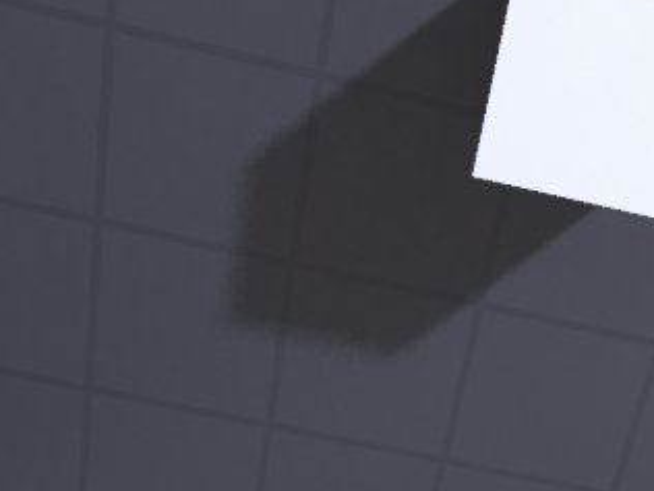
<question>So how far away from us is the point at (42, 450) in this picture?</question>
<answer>approximately 27.1 centimeters</answer>
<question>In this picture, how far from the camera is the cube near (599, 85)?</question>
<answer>approximately 17.2 centimeters</answer>
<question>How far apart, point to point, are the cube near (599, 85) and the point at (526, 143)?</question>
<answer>approximately 1.7 centimeters</answer>
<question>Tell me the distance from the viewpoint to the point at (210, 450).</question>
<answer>approximately 26.2 centimeters</answer>
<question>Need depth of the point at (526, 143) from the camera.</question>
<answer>approximately 17.8 centimeters</answer>
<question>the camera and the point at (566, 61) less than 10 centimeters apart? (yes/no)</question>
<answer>no</answer>
